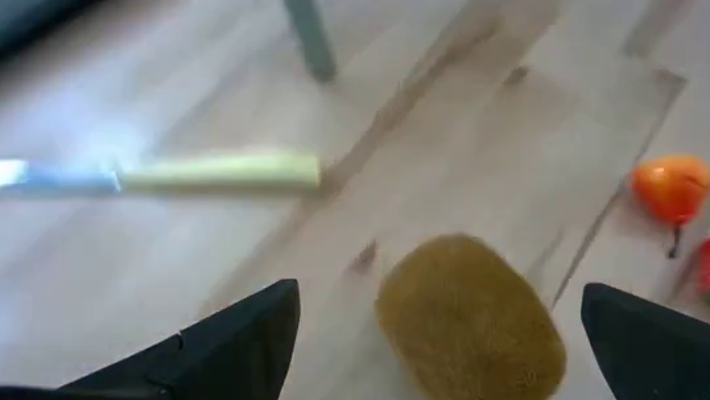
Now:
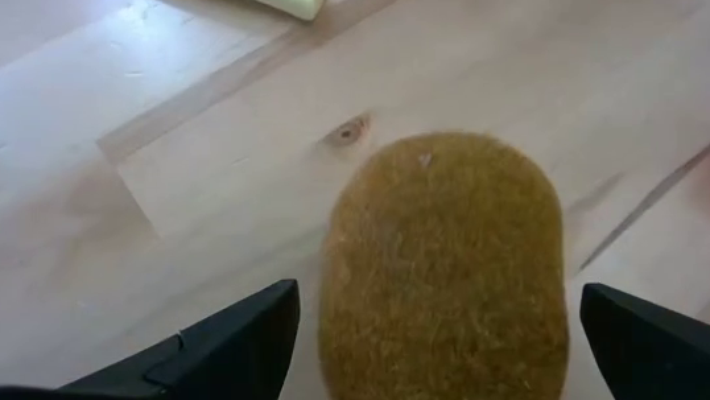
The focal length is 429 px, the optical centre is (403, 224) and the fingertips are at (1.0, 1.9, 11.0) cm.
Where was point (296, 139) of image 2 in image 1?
[331, 272]
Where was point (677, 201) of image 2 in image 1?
[608, 235]
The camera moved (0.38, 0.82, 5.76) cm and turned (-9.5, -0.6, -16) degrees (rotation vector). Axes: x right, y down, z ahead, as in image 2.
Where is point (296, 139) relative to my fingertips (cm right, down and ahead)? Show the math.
Same point in image 1: (331, 272)
Lens distortion: small
With the camera's turn undone = (331, 272) rotated by (9.5, 0.6, 16) degrees = (335, 181)
Disparity in y = 181 − 139 = 42 px
Pixels from centre = 181 − 224 = -43 px
Depth = (focal length × move down − pixels from centre × move ahead) / disparity = (429 × 0.82 − (-43) × 5.76) / 42 = (351.78 − (-247.68)) / 42 = 599.46 / 42 = 14.3 cm
Right of the camera = (x − centre x) × depth / focal length = (296 − 403) × 14.3 / 429 = -3.6 cm
Down from the camera = (y − centre y) × depth / focal length = (139 − 224) × 14.3 / 429 = -2.8 cm
Offset = (right, down, depth) − fingertips = (-3.6, -2.8, 14.3) − (1.0, 1.9, 11.0) = (-4.6, -4.7, 3.3) cm
Is that point where the fingertips would close? no
